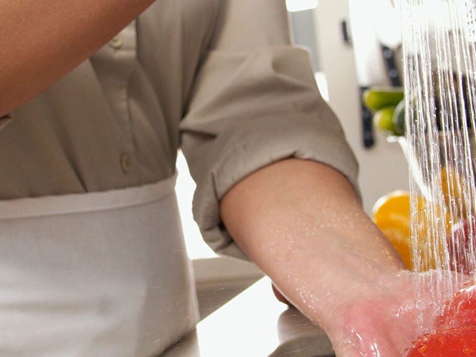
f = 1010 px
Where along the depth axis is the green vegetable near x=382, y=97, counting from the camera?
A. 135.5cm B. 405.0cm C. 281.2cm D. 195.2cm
D.
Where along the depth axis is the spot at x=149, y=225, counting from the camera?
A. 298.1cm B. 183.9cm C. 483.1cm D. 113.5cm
D.
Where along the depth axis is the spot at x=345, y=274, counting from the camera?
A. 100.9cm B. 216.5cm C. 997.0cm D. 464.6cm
A.
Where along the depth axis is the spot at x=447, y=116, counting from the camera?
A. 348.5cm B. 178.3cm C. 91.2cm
C.
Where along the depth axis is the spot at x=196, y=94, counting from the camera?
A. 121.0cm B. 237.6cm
A.
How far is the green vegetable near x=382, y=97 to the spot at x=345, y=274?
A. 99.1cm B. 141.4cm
A.
